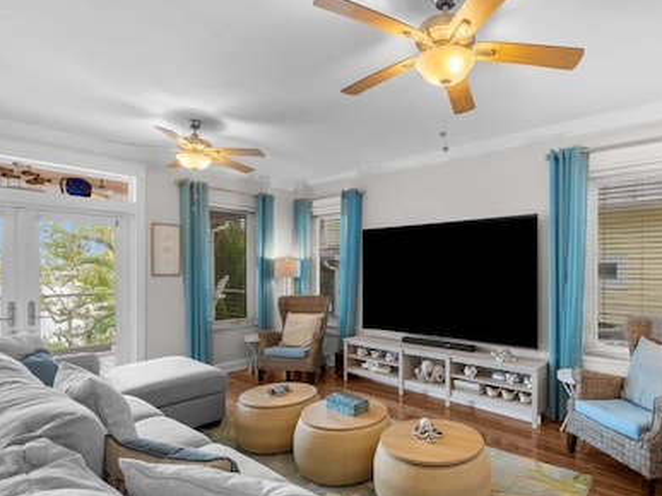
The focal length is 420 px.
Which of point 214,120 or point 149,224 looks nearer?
point 214,120

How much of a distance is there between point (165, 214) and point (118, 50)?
2.52 m

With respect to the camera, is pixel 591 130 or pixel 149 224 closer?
pixel 591 130

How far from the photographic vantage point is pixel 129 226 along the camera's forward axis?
4.82 metres

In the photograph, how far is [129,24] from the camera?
242cm

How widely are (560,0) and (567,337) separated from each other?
8.07 ft

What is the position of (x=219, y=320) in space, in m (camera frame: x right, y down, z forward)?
(-1.33, 0.92, 5.54)

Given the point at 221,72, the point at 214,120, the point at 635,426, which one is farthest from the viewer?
the point at 214,120

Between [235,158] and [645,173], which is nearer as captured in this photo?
[645,173]

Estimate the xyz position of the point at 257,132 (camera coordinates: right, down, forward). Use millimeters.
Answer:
(-629, -1045, 4086)

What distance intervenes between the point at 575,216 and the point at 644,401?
1.48 meters

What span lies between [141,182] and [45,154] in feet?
2.65

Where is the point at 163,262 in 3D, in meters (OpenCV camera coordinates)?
(-1.77, 0.18, 4.98)

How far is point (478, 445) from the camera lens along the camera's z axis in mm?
2057

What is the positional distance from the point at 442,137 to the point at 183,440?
10.5 ft

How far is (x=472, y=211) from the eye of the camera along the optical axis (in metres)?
4.09

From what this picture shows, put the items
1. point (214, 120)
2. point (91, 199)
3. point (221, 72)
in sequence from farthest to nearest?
1. point (91, 199)
2. point (214, 120)
3. point (221, 72)

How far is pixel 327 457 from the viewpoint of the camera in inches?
95.0

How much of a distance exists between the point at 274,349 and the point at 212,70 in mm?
2944

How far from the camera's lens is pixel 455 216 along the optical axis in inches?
167

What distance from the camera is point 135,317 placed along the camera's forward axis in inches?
187

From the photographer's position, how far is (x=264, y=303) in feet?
19.2

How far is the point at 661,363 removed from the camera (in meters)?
2.37
